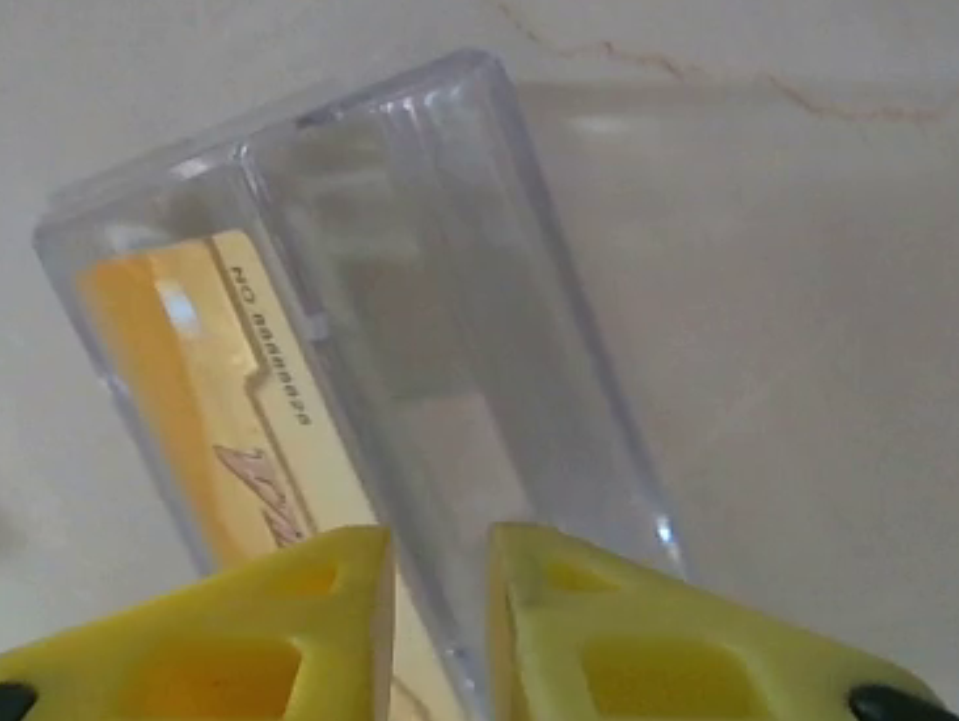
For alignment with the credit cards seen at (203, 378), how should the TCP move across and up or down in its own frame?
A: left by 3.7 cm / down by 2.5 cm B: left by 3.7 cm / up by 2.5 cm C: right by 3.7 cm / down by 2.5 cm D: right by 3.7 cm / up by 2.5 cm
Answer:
A: left by 3.7 cm / down by 2.5 cm
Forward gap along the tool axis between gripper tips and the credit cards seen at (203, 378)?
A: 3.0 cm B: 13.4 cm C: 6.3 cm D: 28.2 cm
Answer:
C: 6.3 cm
